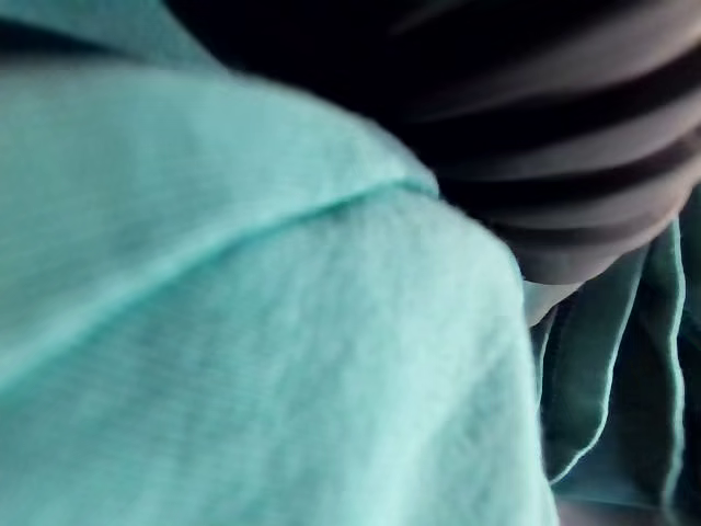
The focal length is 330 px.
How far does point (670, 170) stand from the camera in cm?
6.7

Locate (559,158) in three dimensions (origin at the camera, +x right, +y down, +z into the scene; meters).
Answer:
(0.039, -0.022, 0.064)

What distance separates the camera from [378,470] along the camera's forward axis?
0.06 m

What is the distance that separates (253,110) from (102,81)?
1.9 cm

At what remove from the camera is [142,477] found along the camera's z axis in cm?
3.7

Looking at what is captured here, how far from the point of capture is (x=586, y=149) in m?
0.06

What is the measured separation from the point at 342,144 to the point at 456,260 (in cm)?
3.2

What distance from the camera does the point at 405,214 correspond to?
0.229 ft

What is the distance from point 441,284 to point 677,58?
4.8 centimetres

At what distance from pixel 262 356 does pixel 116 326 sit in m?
0.02

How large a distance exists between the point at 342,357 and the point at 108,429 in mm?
31

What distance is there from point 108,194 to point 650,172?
0.10m

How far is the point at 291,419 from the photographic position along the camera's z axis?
53 mm

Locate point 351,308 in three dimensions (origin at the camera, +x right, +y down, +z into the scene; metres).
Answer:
(-0.001, 0.005, 0.048)

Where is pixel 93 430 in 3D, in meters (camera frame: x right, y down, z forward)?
(-0.033, 0.019, 0.041)

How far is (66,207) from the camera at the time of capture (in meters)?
0.04

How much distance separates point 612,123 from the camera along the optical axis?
5.7 centimetres

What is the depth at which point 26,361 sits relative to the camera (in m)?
0.04
